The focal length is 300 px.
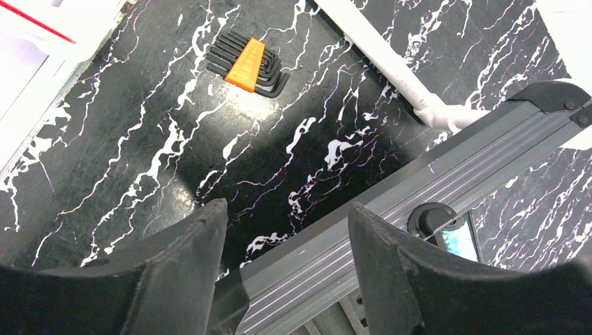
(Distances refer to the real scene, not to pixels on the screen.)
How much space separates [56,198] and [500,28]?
1.904ft

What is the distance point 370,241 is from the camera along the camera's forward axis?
10.8cm

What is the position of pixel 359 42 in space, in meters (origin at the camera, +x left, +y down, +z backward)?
(-0.077, -0.145, -0.338)

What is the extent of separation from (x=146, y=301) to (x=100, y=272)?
0.013 meters

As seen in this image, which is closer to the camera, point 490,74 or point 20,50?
point 20,50

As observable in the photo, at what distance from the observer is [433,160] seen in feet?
0.664

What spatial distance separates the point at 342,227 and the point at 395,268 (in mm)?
105

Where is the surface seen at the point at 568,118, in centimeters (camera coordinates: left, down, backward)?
(-19.7, -3.7, -21.0)

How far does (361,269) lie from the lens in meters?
0.121

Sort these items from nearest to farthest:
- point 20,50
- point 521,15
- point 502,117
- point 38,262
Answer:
point 502,117
point 20,50
point 38,262
point 521,15

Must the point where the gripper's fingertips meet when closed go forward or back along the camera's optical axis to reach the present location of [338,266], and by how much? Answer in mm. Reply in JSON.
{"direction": "forward", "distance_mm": 29}

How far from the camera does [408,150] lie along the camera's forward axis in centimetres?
41.6

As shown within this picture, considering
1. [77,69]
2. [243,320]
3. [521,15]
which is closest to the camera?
[243,320]

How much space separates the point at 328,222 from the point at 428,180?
7.0 cm

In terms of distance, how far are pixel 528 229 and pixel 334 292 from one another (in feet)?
1.884

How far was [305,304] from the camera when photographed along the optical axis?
172 mm

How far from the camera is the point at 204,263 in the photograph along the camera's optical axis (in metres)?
0.113

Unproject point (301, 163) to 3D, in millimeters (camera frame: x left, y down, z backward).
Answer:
(-13, -8, -366)

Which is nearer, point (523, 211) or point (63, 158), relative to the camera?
point (63, 158)

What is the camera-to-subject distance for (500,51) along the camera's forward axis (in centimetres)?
42.6

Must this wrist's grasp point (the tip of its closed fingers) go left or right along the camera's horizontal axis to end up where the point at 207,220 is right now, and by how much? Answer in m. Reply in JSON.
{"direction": "left", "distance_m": 0.029}

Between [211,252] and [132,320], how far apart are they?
0.196 ft

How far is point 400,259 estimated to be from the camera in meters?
0.079

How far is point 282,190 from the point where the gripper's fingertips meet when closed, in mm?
218

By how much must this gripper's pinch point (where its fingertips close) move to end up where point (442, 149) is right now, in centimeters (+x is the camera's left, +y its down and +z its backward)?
(-10.8, -3.2, -5.9)

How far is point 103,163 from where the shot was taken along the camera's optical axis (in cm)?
29.3
